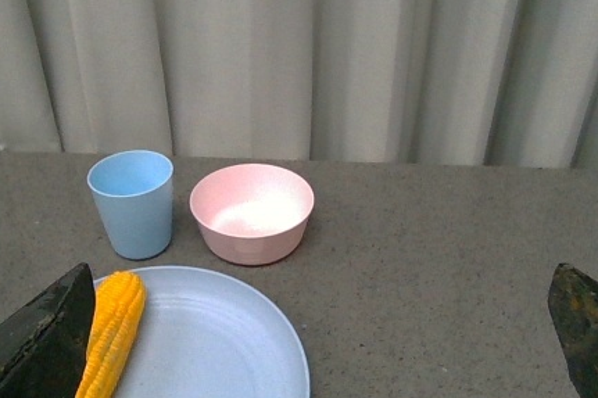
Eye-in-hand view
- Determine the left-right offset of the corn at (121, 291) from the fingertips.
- 122mm left
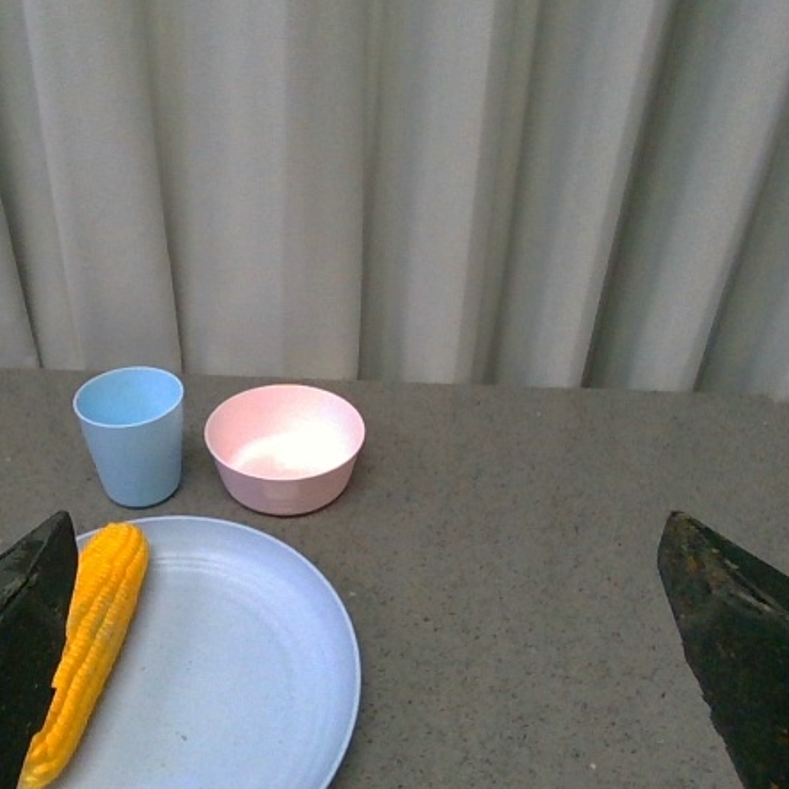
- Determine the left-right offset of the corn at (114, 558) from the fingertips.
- 116mm left
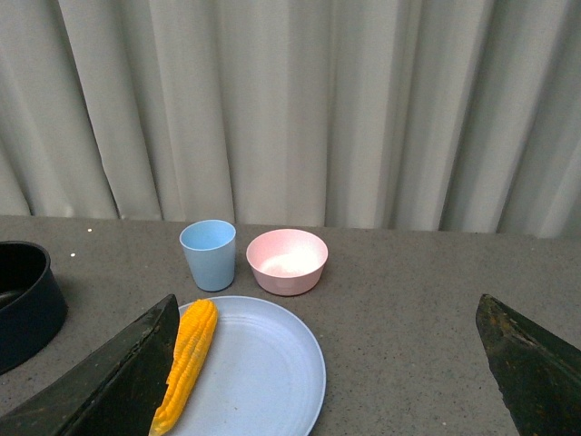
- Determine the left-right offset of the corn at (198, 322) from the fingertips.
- 114mm left
